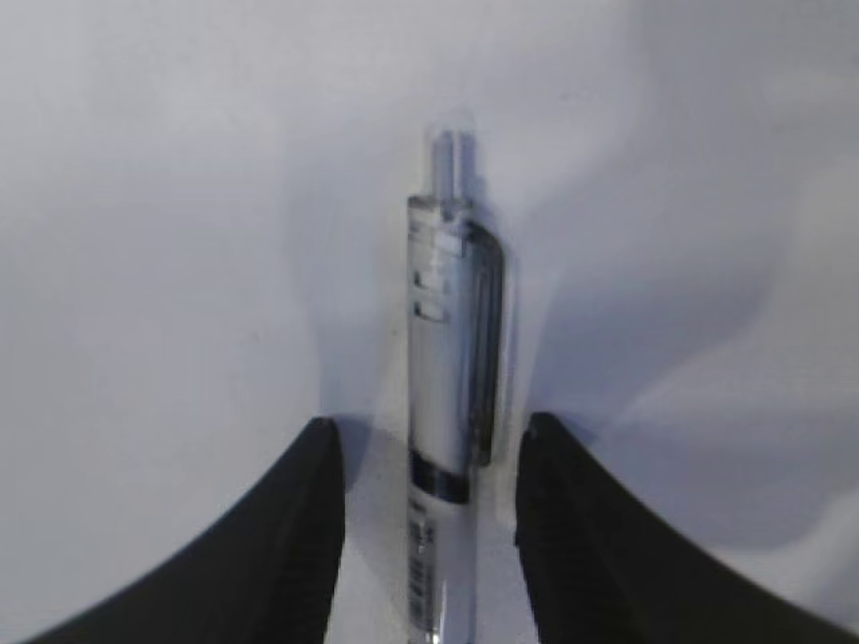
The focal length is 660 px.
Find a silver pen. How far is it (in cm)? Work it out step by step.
Position in the image: (454, 258)
Edges: (408, 387), (495, 387)
Size in the image = 495 - 408 = 87 px
Real size ~ 1.5 cm
Distance from the camera = focal length * real size / size in the image = 660 * 1.5 / 87 = 11.4 cm
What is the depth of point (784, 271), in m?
0.109
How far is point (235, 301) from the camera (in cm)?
11.8
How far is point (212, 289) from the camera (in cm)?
11.8
